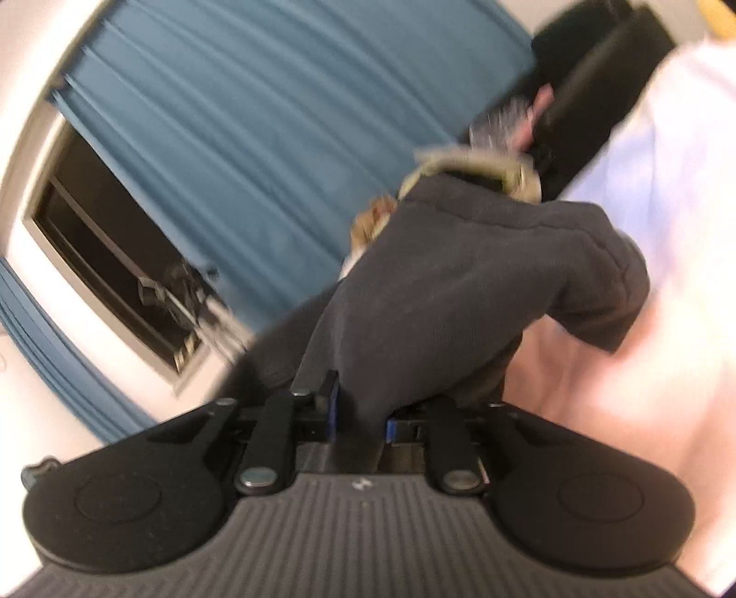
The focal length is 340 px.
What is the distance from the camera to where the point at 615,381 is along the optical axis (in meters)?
0.185

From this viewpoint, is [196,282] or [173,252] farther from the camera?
[173,252]

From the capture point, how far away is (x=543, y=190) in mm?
809

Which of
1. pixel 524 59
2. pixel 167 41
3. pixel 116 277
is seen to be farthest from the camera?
pixel 116 277

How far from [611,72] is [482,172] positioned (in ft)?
1.577

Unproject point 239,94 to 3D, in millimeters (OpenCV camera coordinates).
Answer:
(-501, -809, 1115)

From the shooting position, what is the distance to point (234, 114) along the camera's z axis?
114.1cm

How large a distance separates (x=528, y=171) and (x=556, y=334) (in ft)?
2.549

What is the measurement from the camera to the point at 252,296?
134.3cm

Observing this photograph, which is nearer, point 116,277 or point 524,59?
point 524,59

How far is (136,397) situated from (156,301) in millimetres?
938

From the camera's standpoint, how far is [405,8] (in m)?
1.046

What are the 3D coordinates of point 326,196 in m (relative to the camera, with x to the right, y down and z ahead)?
(-0.153, -0.399, 1.286)

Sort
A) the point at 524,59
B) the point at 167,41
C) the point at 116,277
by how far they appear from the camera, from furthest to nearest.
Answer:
1. the point at 116,277
2. the point at 524,59
3. the point at 167,41

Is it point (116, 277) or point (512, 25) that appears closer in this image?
point (512, 25)

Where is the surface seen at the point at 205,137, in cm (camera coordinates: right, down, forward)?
(-64.3, -64.5, 115.8)

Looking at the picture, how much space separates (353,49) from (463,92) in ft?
1.581

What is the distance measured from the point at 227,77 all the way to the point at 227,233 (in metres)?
0.654

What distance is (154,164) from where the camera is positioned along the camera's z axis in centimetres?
115.0

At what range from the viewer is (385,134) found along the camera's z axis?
4.029 ft

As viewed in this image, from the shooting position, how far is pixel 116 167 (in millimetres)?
1094

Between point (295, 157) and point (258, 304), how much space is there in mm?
599

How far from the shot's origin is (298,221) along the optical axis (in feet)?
4.273
